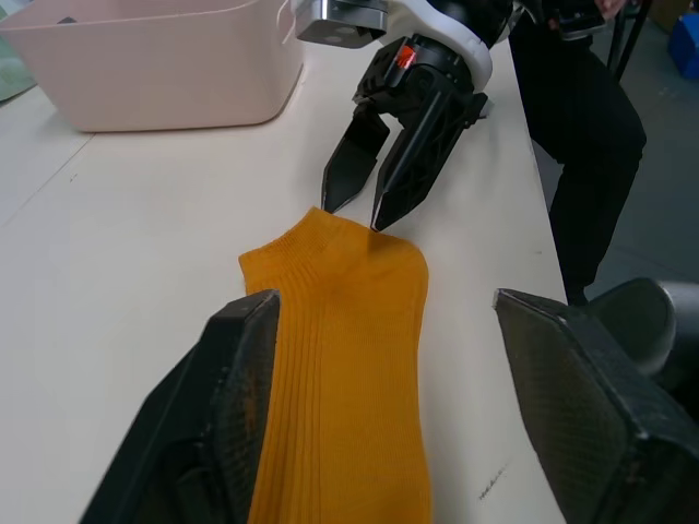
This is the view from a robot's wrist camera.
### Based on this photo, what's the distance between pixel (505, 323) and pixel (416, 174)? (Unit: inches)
about 5.1 inches

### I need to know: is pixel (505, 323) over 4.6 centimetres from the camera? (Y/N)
Y

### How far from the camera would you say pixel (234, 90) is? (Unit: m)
about 0.350 metres

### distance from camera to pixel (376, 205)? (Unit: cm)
about 21.4 centimetres

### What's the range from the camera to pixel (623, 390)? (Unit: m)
about 0.059 metres

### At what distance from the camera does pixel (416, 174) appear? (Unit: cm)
about 21.2 centimetres

